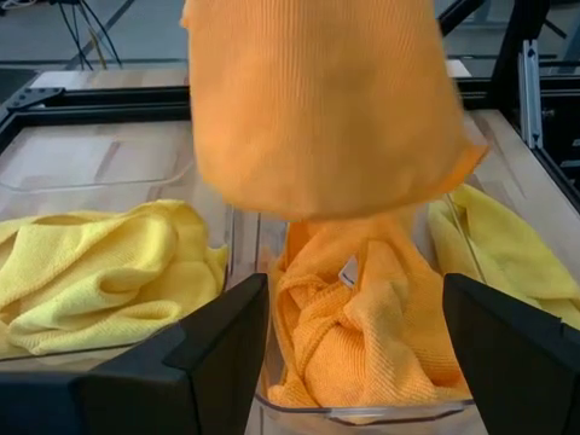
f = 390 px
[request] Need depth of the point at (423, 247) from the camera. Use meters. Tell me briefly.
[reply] From where the picture was taken, the point at (423, 247) is about 0.40m away.
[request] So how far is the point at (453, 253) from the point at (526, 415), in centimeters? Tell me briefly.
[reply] The point at (453, 253) and the point at (526, 415) are 31cm apart.
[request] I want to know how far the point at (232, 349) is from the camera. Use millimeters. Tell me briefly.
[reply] The point at (232, 349) has a depth from the camera of 76mm.
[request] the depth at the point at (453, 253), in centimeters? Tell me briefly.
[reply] From the viewpoint of this photo, the point at (453, 253) is 36cm away.
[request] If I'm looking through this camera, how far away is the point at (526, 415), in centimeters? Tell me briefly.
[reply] Looking through the camera, the point at (526, 415) is about 7cm away.
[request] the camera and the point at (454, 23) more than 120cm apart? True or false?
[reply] false
